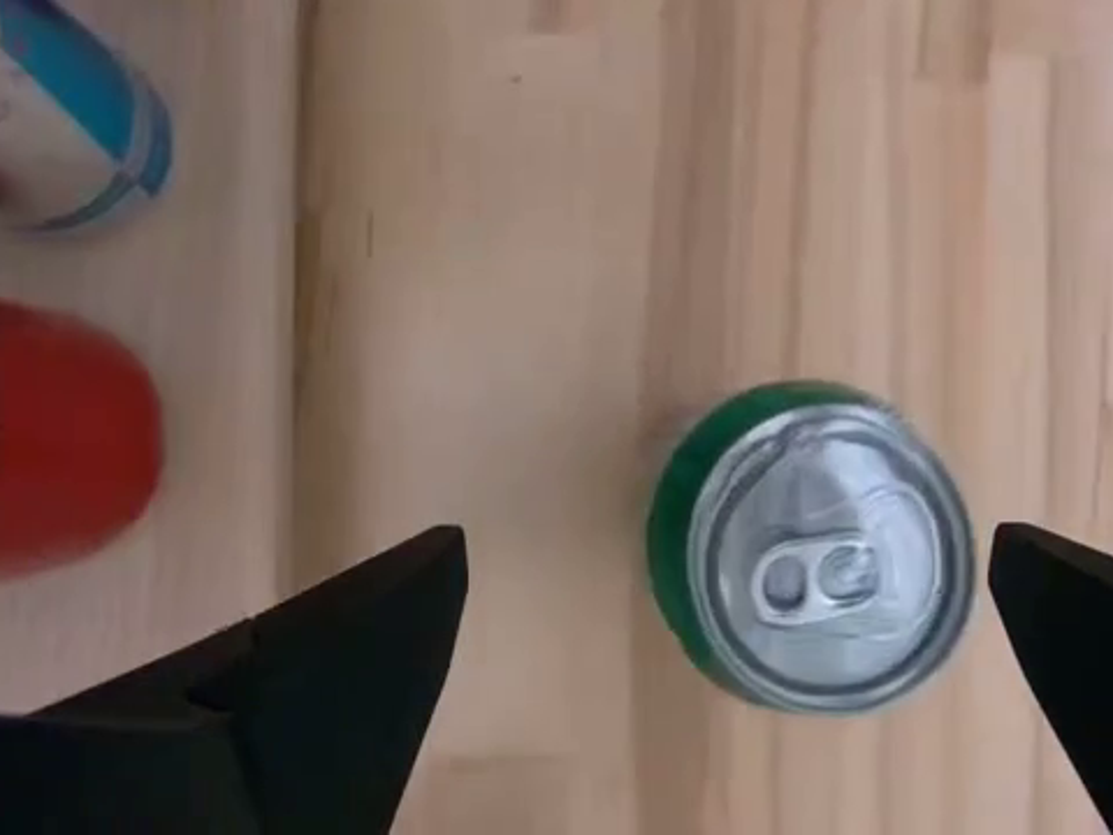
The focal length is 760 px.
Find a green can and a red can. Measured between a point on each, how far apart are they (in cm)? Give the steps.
Green can: pixel (808, 532), depth: about 13.1 cm
Red can: pixel (47, 416), depth: about 15.2 cm
Gap in the image plane: about 15.2 cm
Depth gap = 15.2 - 13.1 = 2.1 cm
Total distance = sqrt(gap in the image plane^2 + depth gap^2) = sqrt(15.2^2 + 2.1^2) = 15.3 cm
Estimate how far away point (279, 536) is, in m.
0.205
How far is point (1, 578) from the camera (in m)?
0.157
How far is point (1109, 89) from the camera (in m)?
0.271
